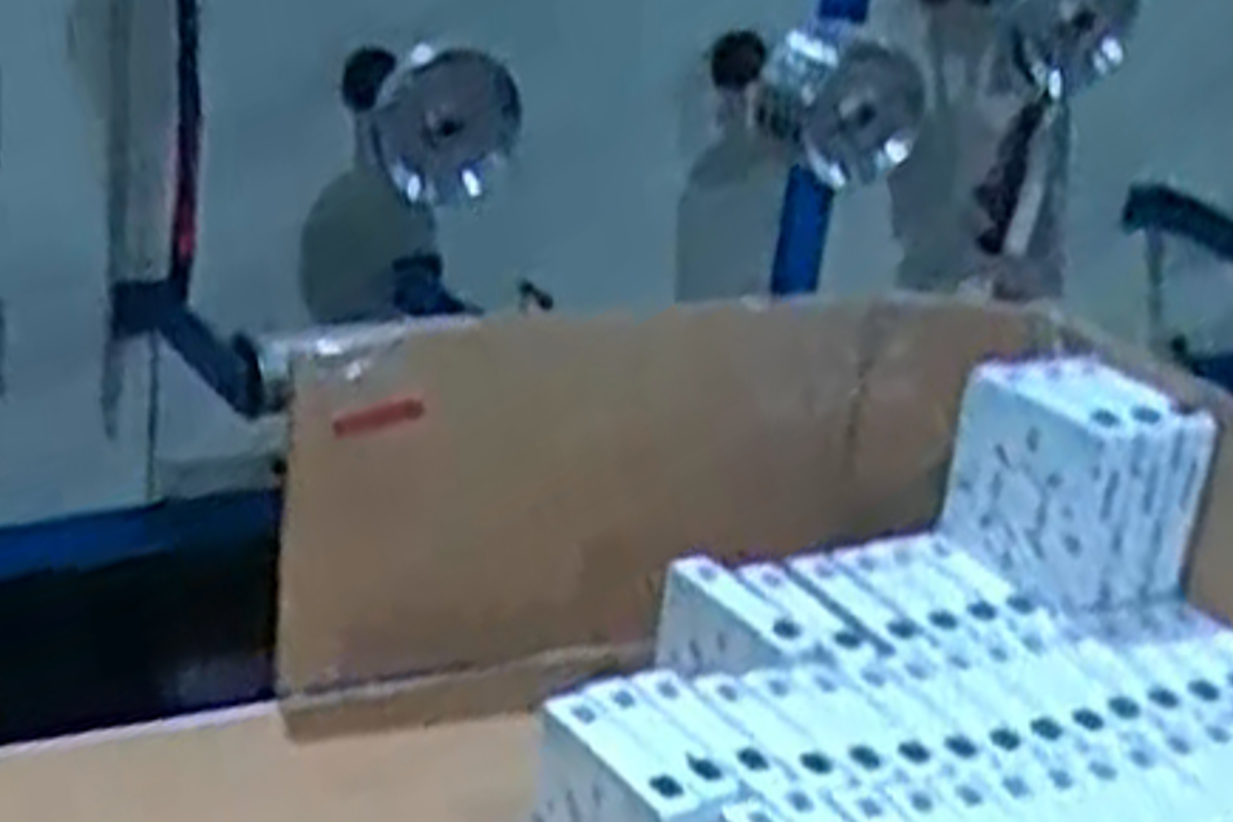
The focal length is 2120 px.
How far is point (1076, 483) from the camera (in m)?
0.92
